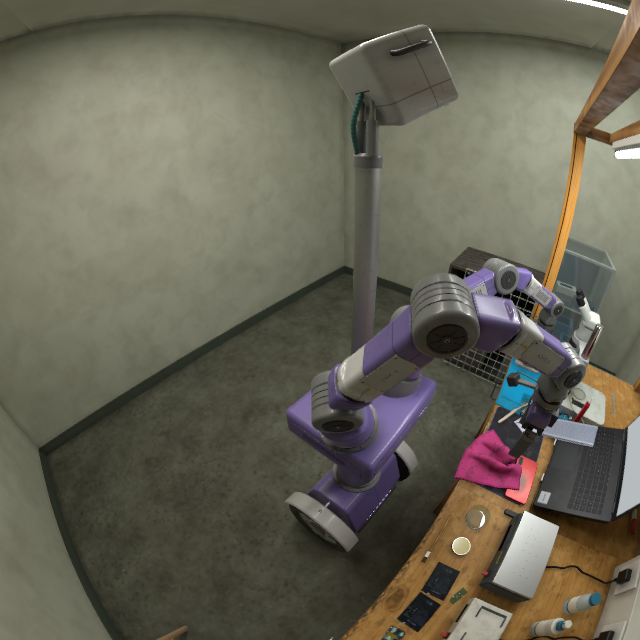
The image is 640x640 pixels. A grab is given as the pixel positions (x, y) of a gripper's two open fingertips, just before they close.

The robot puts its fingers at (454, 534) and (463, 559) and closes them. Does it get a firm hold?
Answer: Yes

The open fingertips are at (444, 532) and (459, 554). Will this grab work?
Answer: No

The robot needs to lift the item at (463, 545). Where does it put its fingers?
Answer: [[453, 535], [468, 557]]

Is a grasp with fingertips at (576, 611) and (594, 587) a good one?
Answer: Yes

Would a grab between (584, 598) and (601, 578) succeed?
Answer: No

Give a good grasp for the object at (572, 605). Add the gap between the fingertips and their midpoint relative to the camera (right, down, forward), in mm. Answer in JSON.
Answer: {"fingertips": [[578, 613], [596, 589]], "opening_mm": 78, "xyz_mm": [592, 623, 256]}

